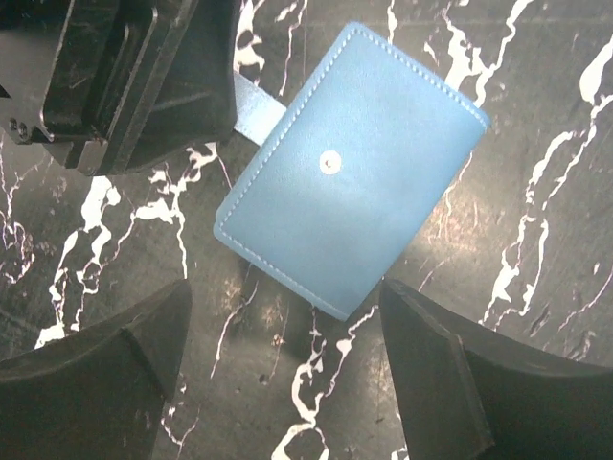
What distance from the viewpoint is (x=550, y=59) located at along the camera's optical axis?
0.189 meters

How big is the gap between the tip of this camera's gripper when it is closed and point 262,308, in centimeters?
5.7

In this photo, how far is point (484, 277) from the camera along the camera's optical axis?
194 mm

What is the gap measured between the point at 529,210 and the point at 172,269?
0.170 meters

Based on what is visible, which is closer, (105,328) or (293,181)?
(105,328)

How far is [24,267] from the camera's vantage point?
0.207m

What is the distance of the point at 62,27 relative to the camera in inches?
3.34

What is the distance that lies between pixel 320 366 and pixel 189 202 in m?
0.102

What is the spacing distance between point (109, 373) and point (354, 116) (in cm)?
12.8

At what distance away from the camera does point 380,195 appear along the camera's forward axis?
0.171 m

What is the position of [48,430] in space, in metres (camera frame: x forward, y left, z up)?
(0.060, 0.039, -0.030)

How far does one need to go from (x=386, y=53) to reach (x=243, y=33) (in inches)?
2.88

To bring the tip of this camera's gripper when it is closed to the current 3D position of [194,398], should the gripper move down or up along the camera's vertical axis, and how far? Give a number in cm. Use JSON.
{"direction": "down", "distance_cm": 6.4}

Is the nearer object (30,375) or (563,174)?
(30,375)

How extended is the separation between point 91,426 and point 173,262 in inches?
5.27

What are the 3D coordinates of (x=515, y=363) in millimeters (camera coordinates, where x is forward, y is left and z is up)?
(69, -34, -22)

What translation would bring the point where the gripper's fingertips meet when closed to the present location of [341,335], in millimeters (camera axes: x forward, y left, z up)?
(50, -24, -30)

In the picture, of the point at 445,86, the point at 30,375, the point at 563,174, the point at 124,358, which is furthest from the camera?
the point at 563,174

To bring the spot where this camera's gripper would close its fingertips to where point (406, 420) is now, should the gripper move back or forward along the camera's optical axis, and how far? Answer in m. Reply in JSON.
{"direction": "back", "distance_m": 0.031}

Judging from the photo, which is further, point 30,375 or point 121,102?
point 121,102

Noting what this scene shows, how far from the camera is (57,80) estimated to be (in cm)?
8.9

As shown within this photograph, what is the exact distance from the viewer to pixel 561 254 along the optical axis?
0.192m

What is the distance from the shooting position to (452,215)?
19.4 centimetres

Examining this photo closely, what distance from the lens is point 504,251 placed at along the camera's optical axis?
0.194 m

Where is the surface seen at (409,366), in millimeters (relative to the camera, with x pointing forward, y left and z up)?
(113, -28, -37)

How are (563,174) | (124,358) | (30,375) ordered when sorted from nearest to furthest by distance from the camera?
(30,375), (124,358), (563,174)

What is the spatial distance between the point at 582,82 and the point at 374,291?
0.132m
